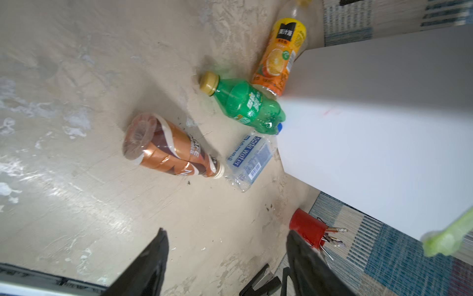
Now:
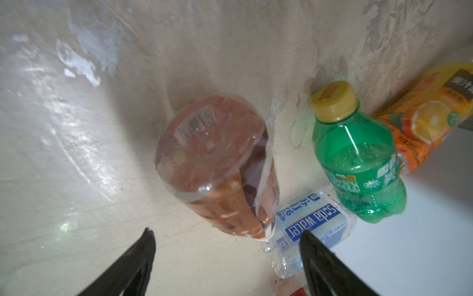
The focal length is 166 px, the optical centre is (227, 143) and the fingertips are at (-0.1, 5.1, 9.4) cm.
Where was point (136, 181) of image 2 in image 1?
[126, 174]
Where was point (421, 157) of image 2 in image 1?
[278, 84]
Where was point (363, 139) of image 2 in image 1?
[231, 93]
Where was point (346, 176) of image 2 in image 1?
[237, 116]
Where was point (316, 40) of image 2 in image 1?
[183, 57]
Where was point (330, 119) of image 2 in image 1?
[212, 91]
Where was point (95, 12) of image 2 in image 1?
[71, 108]
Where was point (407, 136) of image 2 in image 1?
[266, 77]
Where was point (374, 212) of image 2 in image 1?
[271, 126]
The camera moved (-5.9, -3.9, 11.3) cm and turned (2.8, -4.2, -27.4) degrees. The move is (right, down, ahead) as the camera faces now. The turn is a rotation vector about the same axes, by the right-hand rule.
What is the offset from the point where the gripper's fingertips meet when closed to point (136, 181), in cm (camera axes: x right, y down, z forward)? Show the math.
Same point in image 1: (126, 174)
Lens distortion: small
Corrected for the turn = (126, 174) rotated by (-2.8, 4.2, 27.4) degrees = (137, 135)
Parallax in y = 135 - 181 = -46 px
Pixels from centre = 135 - 143 = -8 px
Depth = (focal length * move down - pixels from centre * move ahead) / parallax = (166 * (-3.9) - (-8) * 11.3) / (-46) = (-647.4 - (-90.4)) / (-46) = -557 / (-46) = 12.1 cm
Right of the camera: about -6.6 cm
Down from the camera: about 2.6 cm
From the fingertips = (right, down, depth) - fingertips = (-6.6, 2.6, 12.1) - (-0.1, 5.1, 9.4) = (-6.5, -2.5, 2.7) cm
If I closed now, would that point be between the fingertips? no
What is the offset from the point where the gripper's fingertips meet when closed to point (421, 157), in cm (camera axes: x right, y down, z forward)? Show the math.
Same point in image 1: (278, 84)
Lens distortion: small
Corrected for the turn = (278, 84) rotated by (-2.8, 4.2, 27.4) degrees = (311, 124)
Parallax in x = 311 - 421 = -110 px
Pixels from centre = 311 - 227 = 84 px
Depth = (focal length * move right - pixels from centre * move ahead) / parallax = (166 * (-5.9) - 84 * 11.3) / (-110) = (-979.4 - 949.2) / (-110) = -1928.6 / (-110) = 17.5 cm
Right of the camera: about 20.6 cm
Down from the camera: about 1.4 cm
From the fingertips = (right, down, depth) - fingertips = (20.6, 1.4, 17.5) - (-0.1, 5.1, 9.4) = (20.7, -3.7, 8.1) cm
If I closed now, would that point be between the fingertips? no
